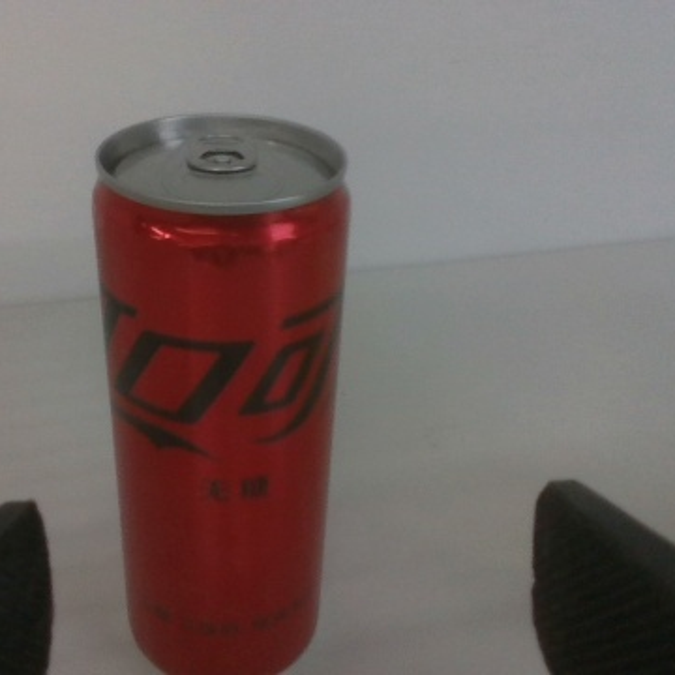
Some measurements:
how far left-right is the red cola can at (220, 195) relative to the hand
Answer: 13 millimetres left
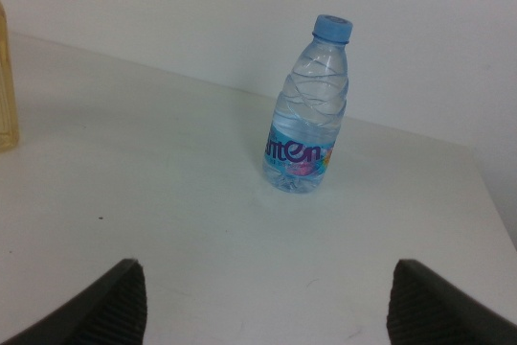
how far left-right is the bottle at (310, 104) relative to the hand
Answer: 47 millimetres right
